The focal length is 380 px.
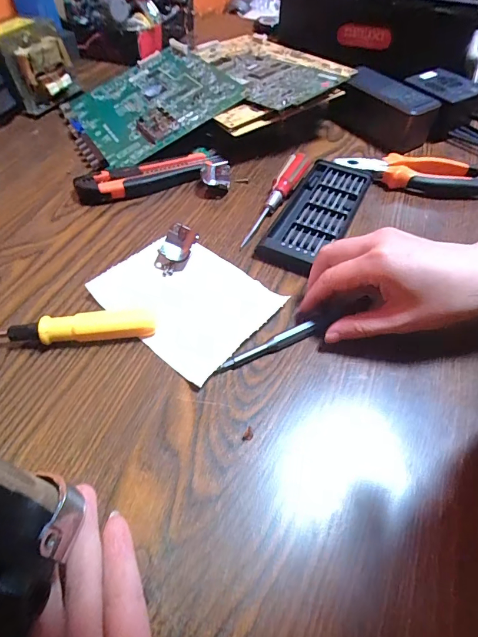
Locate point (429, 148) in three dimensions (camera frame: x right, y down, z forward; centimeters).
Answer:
(23.6, -21.1, 47.1)

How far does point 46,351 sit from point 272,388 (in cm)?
16.6

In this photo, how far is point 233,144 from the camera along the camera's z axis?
0.446m

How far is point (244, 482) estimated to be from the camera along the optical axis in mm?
227

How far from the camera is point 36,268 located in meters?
0.328

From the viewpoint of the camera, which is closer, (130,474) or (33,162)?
(130,474)

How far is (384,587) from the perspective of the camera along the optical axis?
19.7 cm

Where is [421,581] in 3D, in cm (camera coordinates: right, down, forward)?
(9.6, 13.8, 19.9)

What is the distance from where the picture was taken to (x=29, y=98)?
1.557 feet

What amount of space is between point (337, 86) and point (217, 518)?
0.459m

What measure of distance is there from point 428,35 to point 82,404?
0.703 meters

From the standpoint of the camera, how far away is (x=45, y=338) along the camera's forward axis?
0.880 ft

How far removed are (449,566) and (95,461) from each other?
20.7 cm

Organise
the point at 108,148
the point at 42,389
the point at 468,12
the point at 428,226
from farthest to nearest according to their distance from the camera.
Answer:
the point at 468,12 > the point at 108,148 > the point at 428,226 > the point at 42,389

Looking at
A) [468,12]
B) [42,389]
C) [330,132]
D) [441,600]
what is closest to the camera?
[441,600]

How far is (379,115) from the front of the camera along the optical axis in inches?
18.24

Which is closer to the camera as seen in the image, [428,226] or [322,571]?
[322,571]

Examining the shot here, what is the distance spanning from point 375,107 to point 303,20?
1.180ft

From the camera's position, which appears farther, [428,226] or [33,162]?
[33,162]

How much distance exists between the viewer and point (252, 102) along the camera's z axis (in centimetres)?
43.0

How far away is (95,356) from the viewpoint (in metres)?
0.277

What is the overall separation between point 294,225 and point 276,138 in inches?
6.84

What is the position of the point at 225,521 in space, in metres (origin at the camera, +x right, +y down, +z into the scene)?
(-0.007, 0.114, 0.213)
